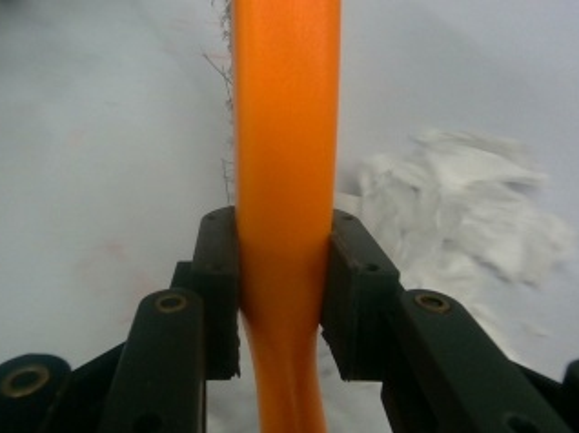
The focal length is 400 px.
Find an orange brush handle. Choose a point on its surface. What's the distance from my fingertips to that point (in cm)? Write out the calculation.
Where the fingertips would meet: at (272, 240), depth ≈ 11.2 cm
Orange brush handle: at (286, 30), depth ≈ 7.7 cm
Forward = object depth − fingertip depth = 7.7 − 11.2 = -3.5 cm
Right of the fingertips ≈ 0.0 cm
Down from the fingertips ≈ -4.3 cm
Distance = √(forward² + right² + down²) = √((-3.5)² + 0.0² + (-4.3)²) = 5.5 cm
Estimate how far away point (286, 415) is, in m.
0.096
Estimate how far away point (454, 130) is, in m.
0.191
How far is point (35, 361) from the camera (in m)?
0.061
